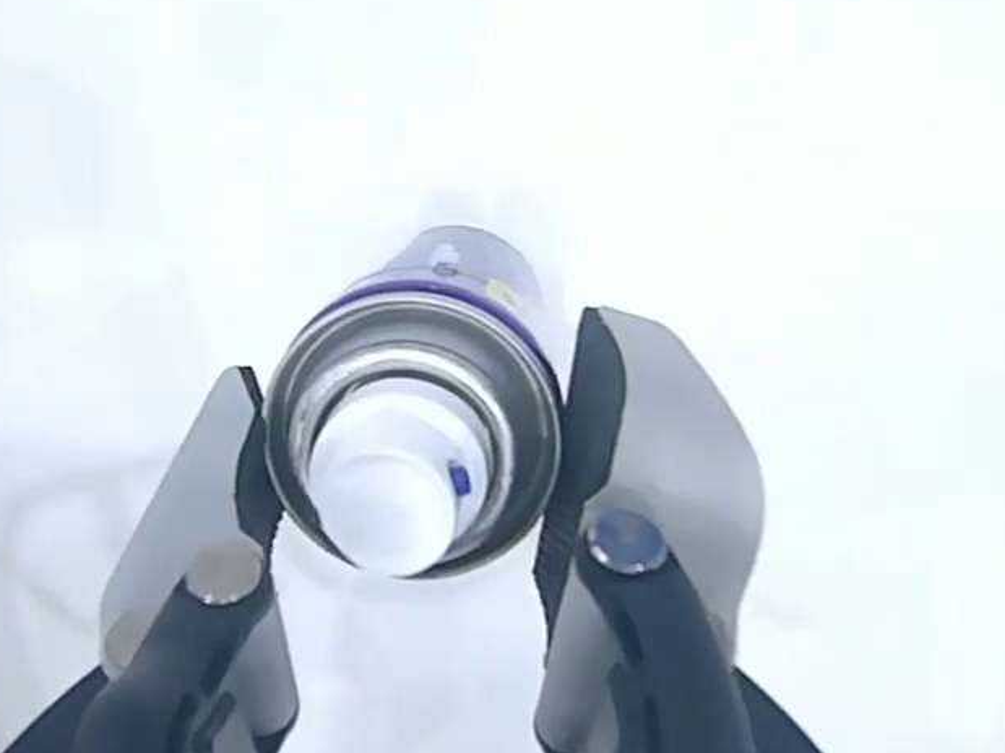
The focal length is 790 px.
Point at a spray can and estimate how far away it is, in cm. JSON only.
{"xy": [409, 413], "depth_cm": 8.9}
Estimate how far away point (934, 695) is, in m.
0.219
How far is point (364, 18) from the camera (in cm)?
18.4
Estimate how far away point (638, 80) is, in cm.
18.2
